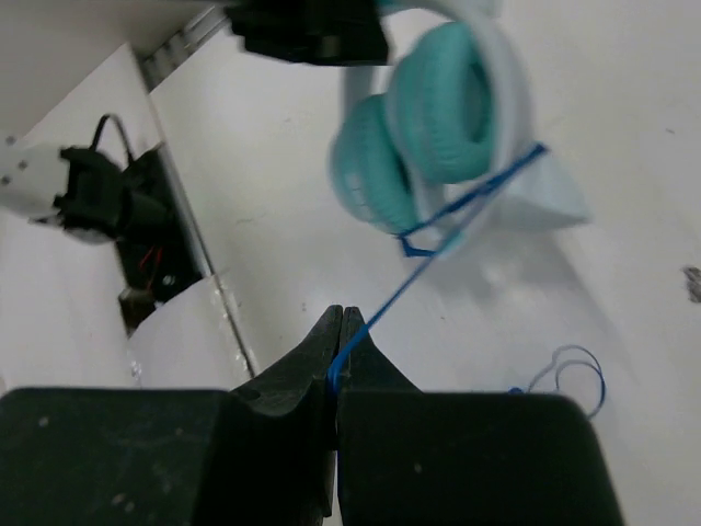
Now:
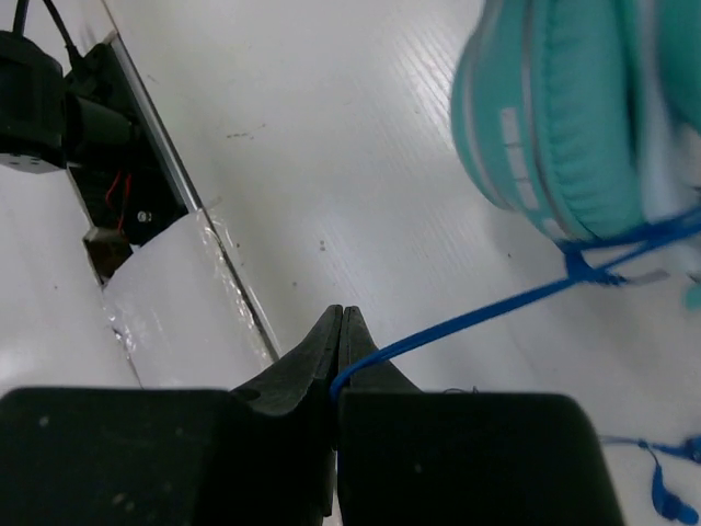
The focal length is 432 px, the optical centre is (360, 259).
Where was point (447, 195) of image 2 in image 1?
[396, 270]
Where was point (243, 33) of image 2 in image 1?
[255, 147]
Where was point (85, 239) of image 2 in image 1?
[120, 297]
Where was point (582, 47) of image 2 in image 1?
moved
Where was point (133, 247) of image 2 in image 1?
[157, 304]
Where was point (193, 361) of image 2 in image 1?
hidden
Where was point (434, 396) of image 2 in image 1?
on the gripper
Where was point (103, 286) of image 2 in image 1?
[129, 336]
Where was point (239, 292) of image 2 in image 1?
[237, 342]
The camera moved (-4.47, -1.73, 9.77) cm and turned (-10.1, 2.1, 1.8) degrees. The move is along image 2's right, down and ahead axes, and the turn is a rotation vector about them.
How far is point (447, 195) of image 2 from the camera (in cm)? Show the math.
Match in image 1: (396, 270)
Lens distortion: small
Corrected for the turn = (396, 270) rotated by (10.1, -2.1, -1.8) degrees = (380, 193)
Parallax in x = 380 - 447 = -67 px
Pixels from centre = 380 - 360 = 20 px
Depth = (focal length * move right - pixels from centre * move ahead) / parallax = (432 * (-4.47) - 20 * 9.77) / (-67) = (-1931.04 - 195.4) / (-67) = -2126.44 / (-67) = 31.7 cm
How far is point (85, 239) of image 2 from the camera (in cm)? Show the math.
Match in image 1: (120, 297)
Lens distortion: small
Corrected for the turn = (120, 297) rotated by (10.1, -2.1, -1.8) degrees = (99, 229)
Parallax in x = 99 - 85 = 14 px
Pixels from centre = 99 - 360 = -261 px
Depth = (focal length * move right - pixels from centre * move ahead) / parallax = (432 * (-4.47) - (-261) * 9.77) / 14 = (-1931.04 - (-2549.97)) / 14 = 618.93 / 14 = 44.2 cm
